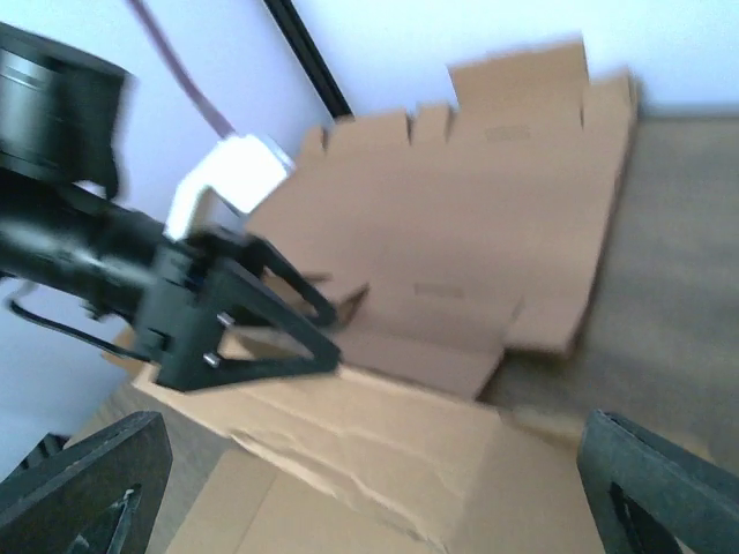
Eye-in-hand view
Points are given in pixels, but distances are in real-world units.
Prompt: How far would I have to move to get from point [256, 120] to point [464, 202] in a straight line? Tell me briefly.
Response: Approximately 0.427 m.

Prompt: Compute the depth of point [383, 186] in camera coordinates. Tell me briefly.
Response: Maybe 0.648 m.

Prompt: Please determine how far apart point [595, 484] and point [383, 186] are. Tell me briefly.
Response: Roughly 0.585 m.

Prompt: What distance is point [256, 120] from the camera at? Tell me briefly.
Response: Somewhere near 0.779 m.

